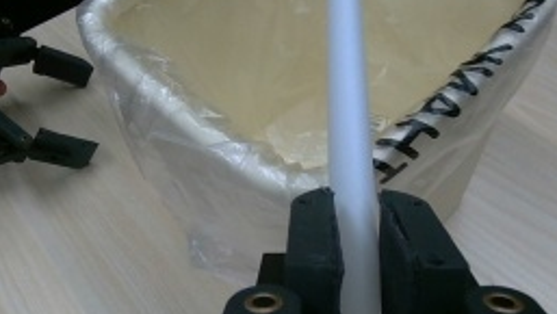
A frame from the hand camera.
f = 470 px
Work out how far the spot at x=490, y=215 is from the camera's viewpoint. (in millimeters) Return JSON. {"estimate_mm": 290}
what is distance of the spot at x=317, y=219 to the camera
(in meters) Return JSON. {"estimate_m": 0.089}
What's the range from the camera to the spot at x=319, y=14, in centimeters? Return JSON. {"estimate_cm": 29.7}
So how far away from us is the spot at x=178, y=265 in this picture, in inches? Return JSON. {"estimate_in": 11.8}
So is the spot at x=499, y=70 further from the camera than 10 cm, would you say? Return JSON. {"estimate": true}
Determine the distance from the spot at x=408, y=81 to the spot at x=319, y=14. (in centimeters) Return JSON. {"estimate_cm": 6.9}
